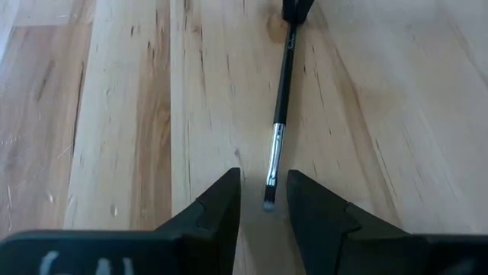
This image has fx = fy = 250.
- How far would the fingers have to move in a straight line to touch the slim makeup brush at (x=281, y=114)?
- Approximately 3.3 centimetres.
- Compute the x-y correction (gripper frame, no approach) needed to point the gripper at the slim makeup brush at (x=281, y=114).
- Right by 0.7 centimetres, up by 2.6 centimetres.
